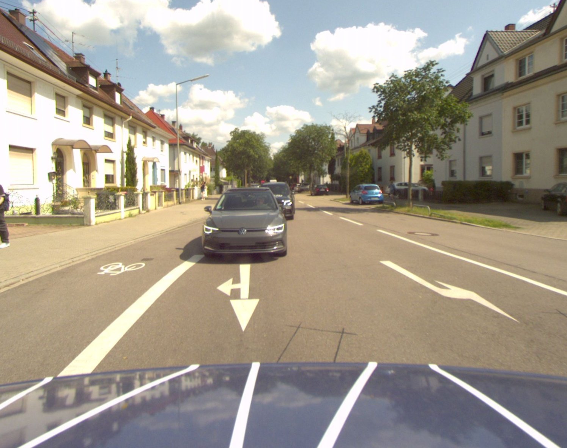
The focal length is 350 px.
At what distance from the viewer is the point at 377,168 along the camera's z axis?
49.3 m

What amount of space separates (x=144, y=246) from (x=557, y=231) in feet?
44.0

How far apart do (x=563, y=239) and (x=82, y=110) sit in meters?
21.3

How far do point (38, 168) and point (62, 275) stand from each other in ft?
34.3

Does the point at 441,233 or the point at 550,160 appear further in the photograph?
the point at 550,160

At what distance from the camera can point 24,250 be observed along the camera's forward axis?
7.97 meters

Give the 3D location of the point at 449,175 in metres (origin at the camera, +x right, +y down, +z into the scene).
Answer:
(14.24, -4.39, 31.09)

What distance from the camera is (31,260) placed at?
23.4 ft

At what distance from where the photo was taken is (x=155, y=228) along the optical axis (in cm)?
1227

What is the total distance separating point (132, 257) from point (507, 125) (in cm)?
2511

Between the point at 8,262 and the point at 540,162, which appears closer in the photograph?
the point at 8,262

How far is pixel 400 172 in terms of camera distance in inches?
1633

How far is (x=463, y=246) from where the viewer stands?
31.2ft

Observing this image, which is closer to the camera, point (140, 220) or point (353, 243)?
point (353, 243)

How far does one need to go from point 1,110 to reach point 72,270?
9465mm

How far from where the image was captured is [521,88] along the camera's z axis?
21.8 metres

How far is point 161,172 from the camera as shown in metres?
32.3

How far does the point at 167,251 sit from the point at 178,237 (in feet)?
6.54

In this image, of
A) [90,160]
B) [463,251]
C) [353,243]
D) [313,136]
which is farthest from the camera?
[313,136]

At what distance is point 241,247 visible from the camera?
21.4 feet

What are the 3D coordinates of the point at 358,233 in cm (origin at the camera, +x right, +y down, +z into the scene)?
(237, 27, 1158)

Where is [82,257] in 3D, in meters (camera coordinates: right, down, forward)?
(-4.66, 0.76, 7.71)

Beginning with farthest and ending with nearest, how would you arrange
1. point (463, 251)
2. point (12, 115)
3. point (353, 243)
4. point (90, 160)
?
point (90, 160), point (12, 115), point (353, 243), point (463, 251)
